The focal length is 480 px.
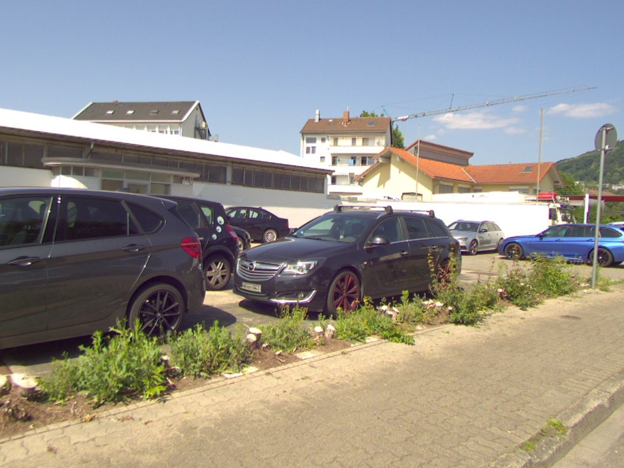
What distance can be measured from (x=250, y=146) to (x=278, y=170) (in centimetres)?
430

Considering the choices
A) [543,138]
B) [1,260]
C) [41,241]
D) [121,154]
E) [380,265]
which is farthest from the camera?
[543,138]

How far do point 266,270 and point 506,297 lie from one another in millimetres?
3996

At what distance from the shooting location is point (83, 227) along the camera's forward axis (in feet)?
17.7

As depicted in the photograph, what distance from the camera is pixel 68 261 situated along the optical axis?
165 inches

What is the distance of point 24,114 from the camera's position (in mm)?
17794

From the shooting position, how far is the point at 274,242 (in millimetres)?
7148

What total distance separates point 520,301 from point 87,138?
14.7 meters

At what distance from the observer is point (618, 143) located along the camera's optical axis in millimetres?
9898

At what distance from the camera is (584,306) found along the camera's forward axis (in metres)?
7.87

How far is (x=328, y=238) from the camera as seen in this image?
722cm

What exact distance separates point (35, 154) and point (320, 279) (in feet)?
45.2

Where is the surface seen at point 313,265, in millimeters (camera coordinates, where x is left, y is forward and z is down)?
(-15, 6388, 402)

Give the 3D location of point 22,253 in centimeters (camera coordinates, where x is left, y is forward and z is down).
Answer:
(248, 389, 16)

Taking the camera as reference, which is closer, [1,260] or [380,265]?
[1,260]

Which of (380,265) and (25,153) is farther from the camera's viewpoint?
(25,153)

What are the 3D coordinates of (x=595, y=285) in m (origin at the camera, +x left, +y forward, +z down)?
(-5.63, 10.18, 0.99)

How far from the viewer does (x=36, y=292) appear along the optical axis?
397 cm

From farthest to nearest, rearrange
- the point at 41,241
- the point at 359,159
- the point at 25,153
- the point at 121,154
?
1. the point at 359,159
2. the point at 121,154
3. the point at 25,153
4. the point at 41,241

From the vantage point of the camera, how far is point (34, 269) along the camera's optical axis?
13.1 ft

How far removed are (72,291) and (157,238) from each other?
1.00 metres

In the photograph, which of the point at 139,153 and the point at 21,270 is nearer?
the point at 21,270

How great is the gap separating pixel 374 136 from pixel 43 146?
58.7 meters
